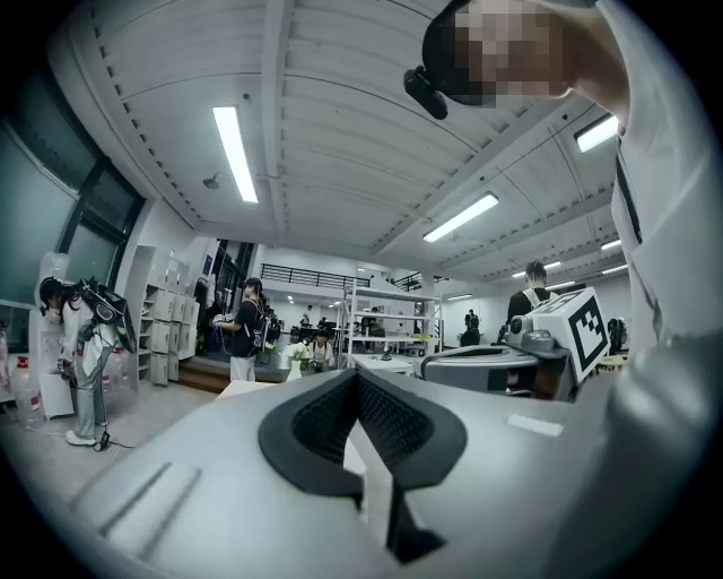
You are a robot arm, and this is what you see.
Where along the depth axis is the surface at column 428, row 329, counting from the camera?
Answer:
approx. 11.8 ft
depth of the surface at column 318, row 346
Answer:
approx. 9.5 ft
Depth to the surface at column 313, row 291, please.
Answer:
approx. 15.3 ft
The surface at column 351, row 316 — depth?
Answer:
approx. 9.1 ft
